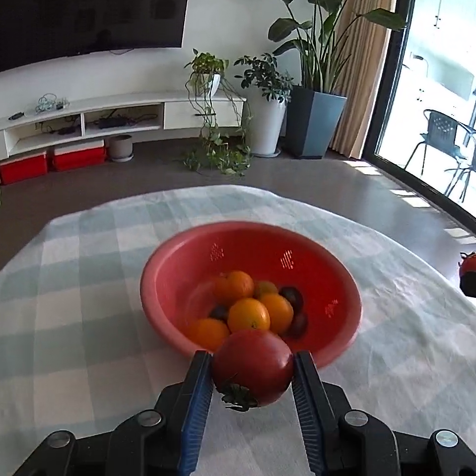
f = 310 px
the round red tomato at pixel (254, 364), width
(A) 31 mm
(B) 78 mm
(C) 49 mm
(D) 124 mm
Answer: A
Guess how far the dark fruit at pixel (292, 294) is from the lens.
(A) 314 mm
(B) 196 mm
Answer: A
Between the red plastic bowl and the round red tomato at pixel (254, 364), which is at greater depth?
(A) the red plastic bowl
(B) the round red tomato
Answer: A
